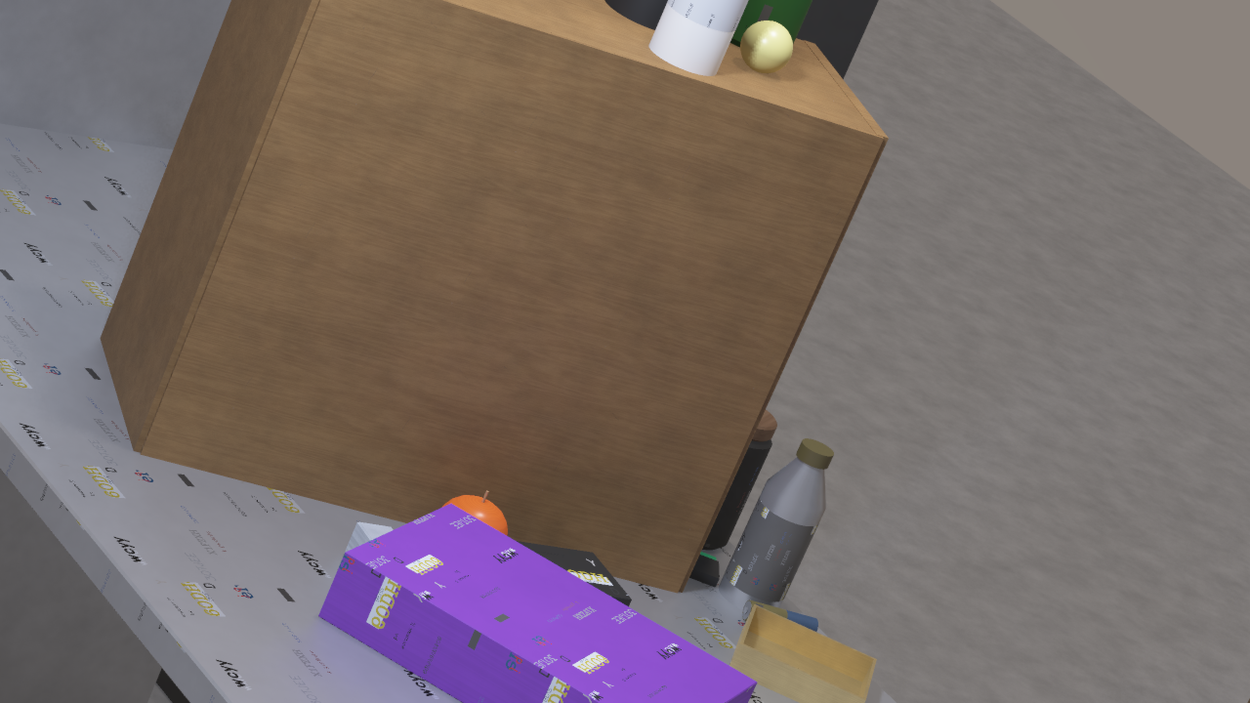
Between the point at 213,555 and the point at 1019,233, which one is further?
the point at 1019,233

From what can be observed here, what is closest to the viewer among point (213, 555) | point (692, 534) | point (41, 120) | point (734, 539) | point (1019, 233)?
point (213, 555)

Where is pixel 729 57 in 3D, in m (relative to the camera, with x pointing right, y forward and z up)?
(0.086, 3.305, 0.245)

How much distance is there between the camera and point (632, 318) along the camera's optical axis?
328.2 centimetres

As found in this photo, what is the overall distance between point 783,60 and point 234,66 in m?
0.451

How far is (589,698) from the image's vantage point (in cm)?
300.0

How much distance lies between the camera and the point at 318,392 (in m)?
3.241

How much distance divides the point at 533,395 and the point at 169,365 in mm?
306

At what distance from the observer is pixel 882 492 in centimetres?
609.5

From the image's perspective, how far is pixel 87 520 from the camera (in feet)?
10.083

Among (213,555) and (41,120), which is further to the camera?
(41,120)

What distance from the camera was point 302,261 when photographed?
318.6cm

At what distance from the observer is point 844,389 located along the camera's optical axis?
6466mm

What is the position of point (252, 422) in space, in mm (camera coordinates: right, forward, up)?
(-304, 3238, -58)

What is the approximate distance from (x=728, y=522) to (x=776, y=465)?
251.1 cm

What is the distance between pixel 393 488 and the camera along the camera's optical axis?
329.7 cm

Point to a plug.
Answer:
[706,569]

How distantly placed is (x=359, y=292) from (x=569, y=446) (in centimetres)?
23.8

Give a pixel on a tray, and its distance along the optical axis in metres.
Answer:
[801, 661], 3.373 metres
